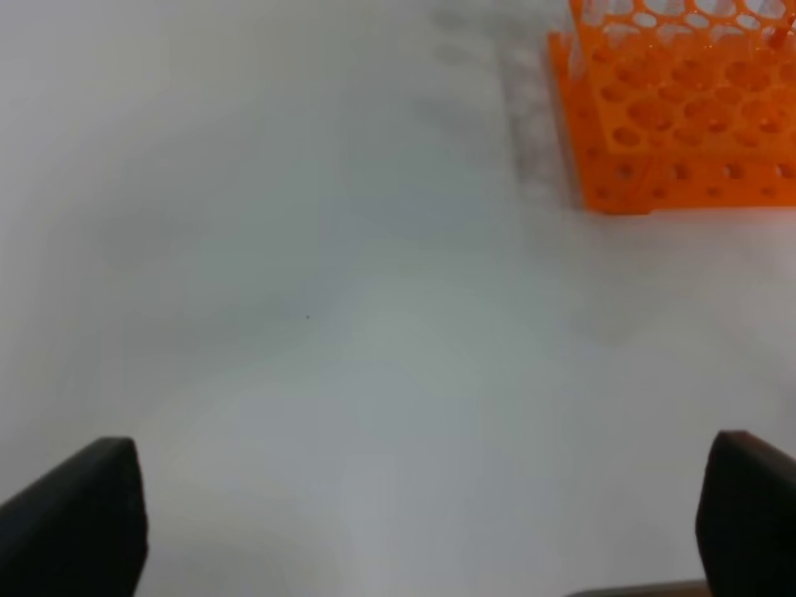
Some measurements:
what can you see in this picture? a pale, slightly shiny work surface with part of an orange plastic rack at the top right and two dark gripper fingers at the bottom corners.
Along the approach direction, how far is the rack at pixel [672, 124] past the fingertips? 326 mm
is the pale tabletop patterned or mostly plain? it's mostly plain, with soft shadows and a tiny dark speck on it.
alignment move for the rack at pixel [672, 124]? 148 mm to the right and 0 mm up
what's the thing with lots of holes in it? it looks like an orange plastic rack, probably for holding tubes.
